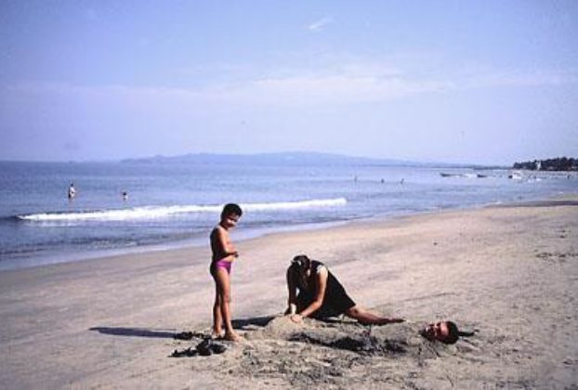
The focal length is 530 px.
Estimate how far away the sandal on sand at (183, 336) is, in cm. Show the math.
Edges: (173, 336), (193, 335)
True size: about 23.1 cm
Size in the image = sqrt((193 - 173)^2 + (336 - 335)^2) = 20 px
Distance from the camera = focal length * true size / size in the image = 530 * 23.1 / 20 = 612.1 cm
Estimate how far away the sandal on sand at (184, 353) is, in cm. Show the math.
Edges: (171, 353), (197, 352)
True size: about 26.9 cm
Size in the image = sqrt((197 - 171)^2 + (353 - 352)^2) = 26 px
Distance from the camera = focal length * true size / size in the image = 530 * 26.9 / 26 = 548.3 cm
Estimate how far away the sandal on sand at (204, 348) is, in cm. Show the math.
Edges: (204, 338), (204, 356)
True size: about 17.9 cm
Size in the image = 356 - 338 = 18 px
Distance from the camera = focal length * true size / size in the image = 530 * 17.9 / 18 = 527.1 cm
